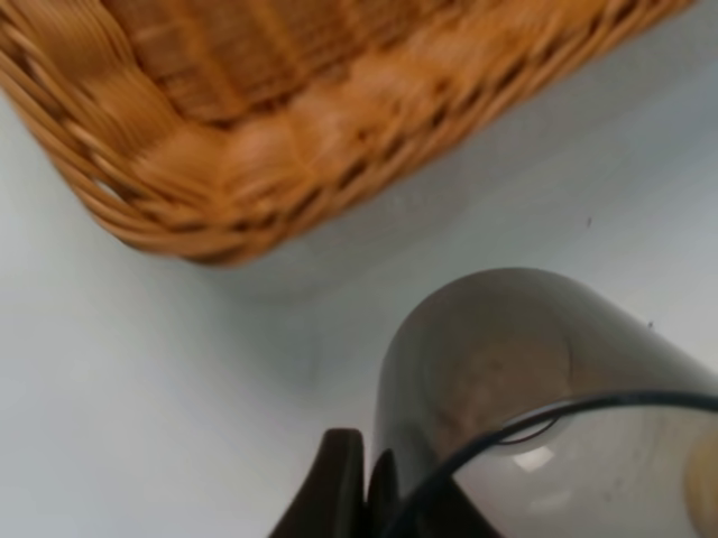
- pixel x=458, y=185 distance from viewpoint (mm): 254
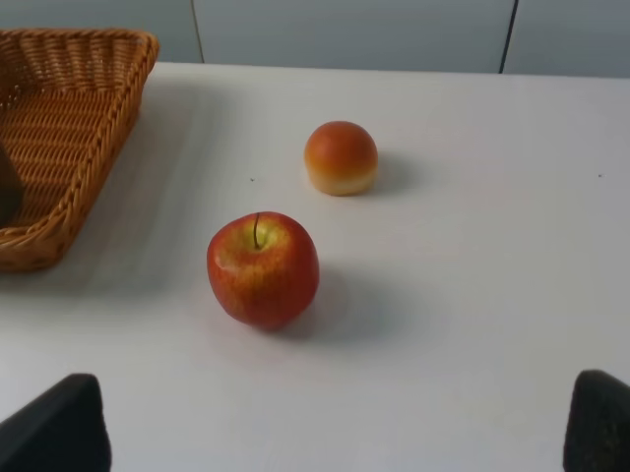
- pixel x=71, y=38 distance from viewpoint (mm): 597
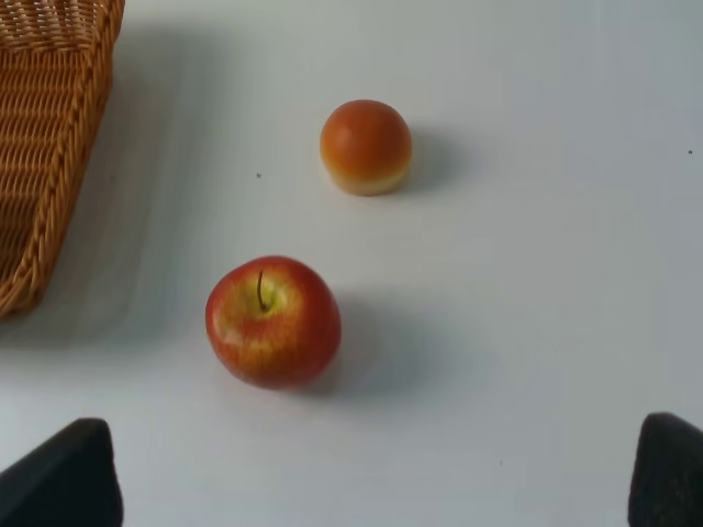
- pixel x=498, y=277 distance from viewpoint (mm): 448
